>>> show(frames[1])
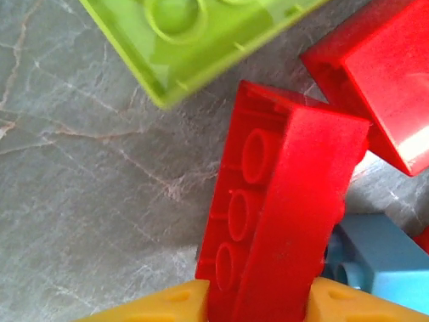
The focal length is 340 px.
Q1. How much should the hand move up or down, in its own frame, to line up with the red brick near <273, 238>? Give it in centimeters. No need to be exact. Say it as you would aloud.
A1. Up by three centimetres

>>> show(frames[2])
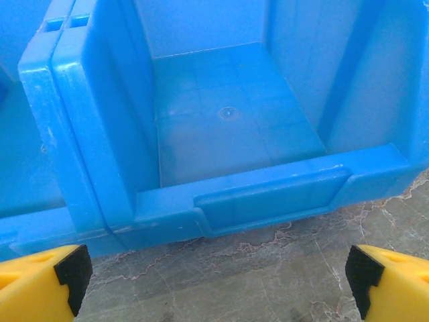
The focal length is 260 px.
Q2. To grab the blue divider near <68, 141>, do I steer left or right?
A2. Left

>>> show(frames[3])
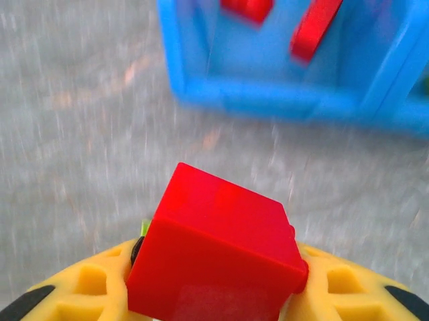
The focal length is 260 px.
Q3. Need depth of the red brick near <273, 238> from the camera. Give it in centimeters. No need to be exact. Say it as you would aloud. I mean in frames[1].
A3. Seven centimetres

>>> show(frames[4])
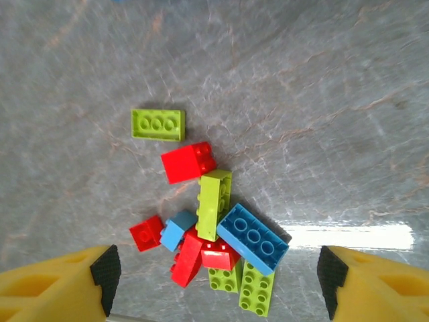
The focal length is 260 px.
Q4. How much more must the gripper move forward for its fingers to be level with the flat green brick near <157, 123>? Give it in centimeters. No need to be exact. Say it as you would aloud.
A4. Twenty centimetres

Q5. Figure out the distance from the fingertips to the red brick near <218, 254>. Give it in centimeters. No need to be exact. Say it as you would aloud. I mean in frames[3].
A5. Three centimetres

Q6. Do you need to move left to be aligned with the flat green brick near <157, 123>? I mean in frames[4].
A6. Yes

